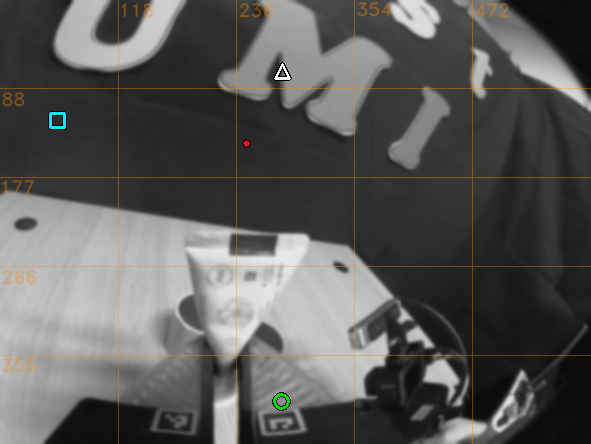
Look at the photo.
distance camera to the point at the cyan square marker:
39 cm
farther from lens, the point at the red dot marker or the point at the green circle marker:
the point at the red dot marker
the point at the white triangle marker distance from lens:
56 cm
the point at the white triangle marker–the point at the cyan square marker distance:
58 cm
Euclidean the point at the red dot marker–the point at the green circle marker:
65 cm
